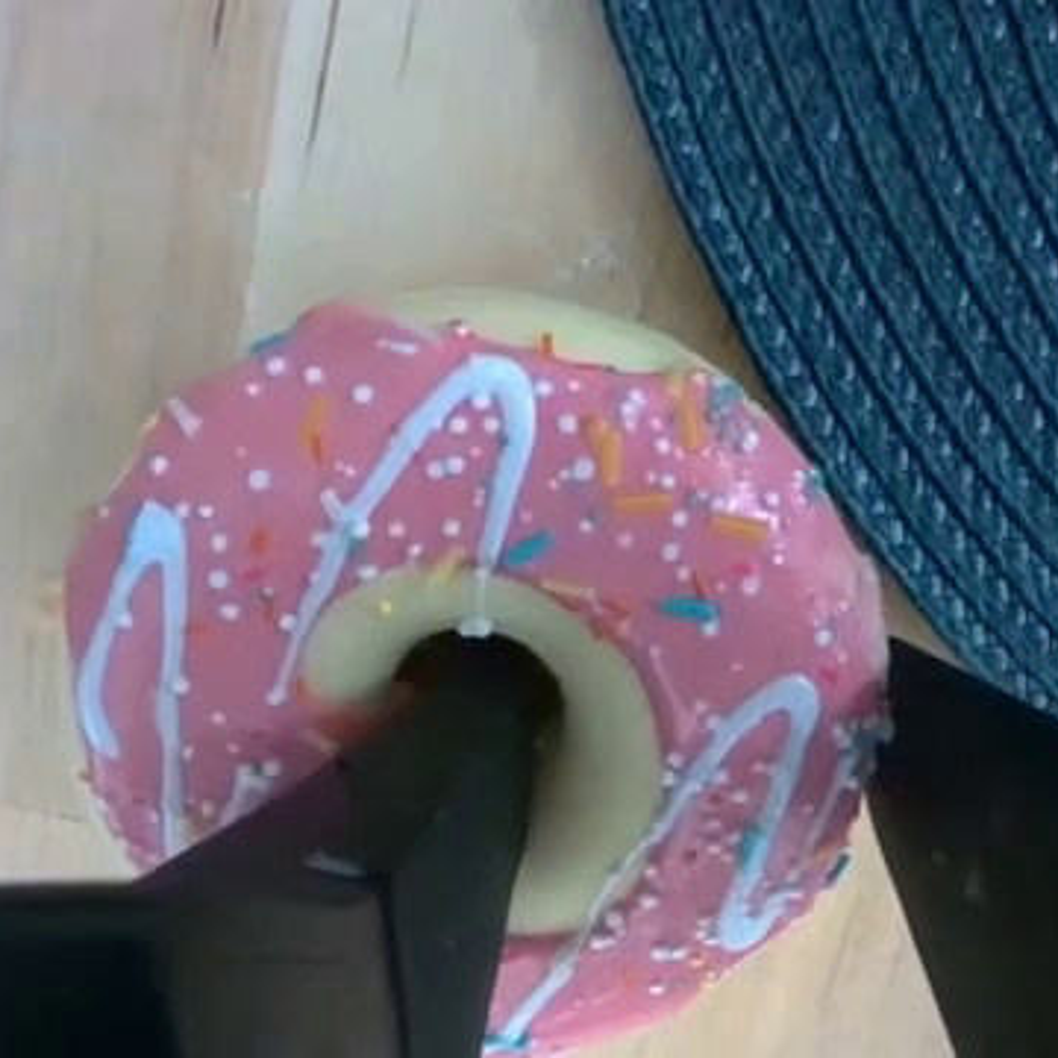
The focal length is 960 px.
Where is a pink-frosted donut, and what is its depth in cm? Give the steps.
Location: (421, 480)
Edge pixels: (133, 463), (843, 836)
Apparent size = sqrt((843 - 133)^2 + (836 - 463)^2) = 802 px
Physical size: about 7.4 cm
Depth = focal length * physical size / apparent size = 960 * 7.4 / 802 = 8.9 cm
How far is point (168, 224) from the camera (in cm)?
10.9
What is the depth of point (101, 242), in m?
0.109
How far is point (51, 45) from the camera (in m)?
0.105
